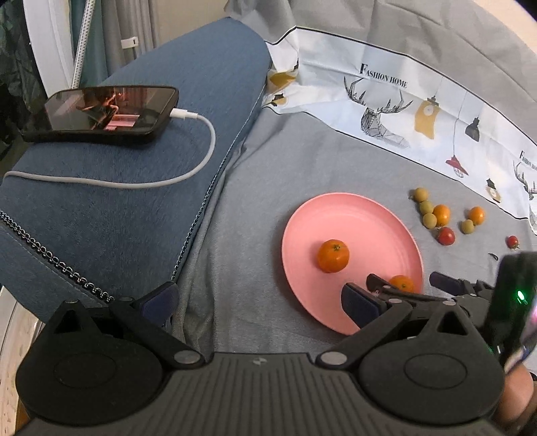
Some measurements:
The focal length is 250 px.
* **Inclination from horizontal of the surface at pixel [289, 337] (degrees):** 0
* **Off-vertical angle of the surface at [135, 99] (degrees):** 85
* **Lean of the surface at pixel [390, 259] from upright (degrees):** 80
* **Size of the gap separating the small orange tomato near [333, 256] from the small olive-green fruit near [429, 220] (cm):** 19.4
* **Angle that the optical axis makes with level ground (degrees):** 55
